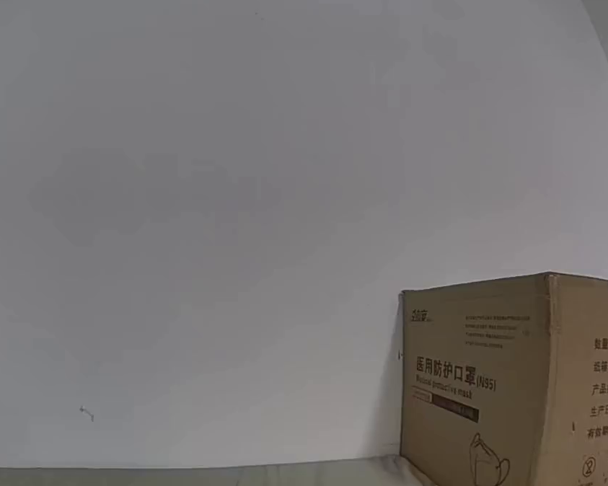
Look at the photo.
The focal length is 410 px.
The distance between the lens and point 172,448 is 38.5 in.
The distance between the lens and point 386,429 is 44.5 in.
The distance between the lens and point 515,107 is 56.0 in.
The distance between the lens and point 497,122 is 54.6 in.
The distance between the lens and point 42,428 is 35.5 in.
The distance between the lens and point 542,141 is 56.0 in.
